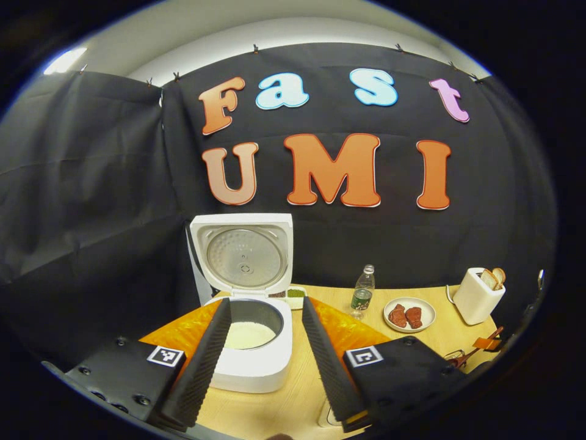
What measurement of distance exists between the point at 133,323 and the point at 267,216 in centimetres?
91.9

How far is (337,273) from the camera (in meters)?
0.802

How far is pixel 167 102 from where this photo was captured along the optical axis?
790 millimetres

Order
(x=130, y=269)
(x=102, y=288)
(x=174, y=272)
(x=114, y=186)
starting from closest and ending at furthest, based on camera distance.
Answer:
(x=102, y=288) < (x=114, y=186) < (x=130, y=269) < (x=174, y=272)

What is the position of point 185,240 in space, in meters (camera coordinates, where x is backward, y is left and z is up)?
(-1.018, 0.627, -0.138)

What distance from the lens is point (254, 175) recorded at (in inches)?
31.35

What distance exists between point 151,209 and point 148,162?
11.01 inches

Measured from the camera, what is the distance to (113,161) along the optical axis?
536mm

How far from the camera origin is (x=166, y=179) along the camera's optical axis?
2.877 ft

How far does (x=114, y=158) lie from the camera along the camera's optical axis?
0.541 meters

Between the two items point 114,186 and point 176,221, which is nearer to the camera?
point 114,186

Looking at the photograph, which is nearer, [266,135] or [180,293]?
[266,135]

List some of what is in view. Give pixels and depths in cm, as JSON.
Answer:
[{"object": "rice cooker", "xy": [251, 342], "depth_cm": 40.5}]

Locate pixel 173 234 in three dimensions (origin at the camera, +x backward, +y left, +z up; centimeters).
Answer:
(-91.6, 64.6, -8.9)

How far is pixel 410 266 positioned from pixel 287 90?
3.132 ft

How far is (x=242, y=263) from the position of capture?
1.505 ft

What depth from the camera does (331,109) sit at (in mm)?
615

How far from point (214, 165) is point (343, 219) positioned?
0.654m
